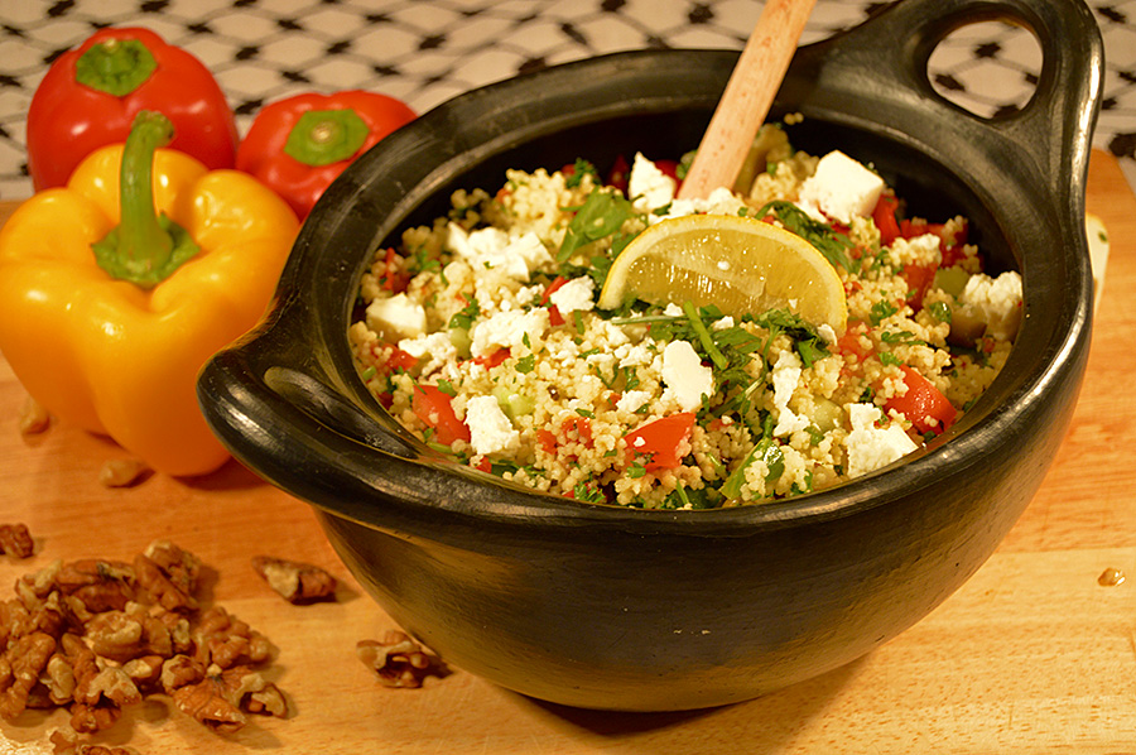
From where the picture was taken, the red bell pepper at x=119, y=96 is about 25.7 inches away.
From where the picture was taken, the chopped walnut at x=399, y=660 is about 18.4 inches away.
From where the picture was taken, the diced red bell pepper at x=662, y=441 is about 16.4 inches away.
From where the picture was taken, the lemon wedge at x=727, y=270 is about 17.9 inches away.
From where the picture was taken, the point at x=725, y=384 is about 17.1 inches away.
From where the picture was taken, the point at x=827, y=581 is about 15.2 inches away.
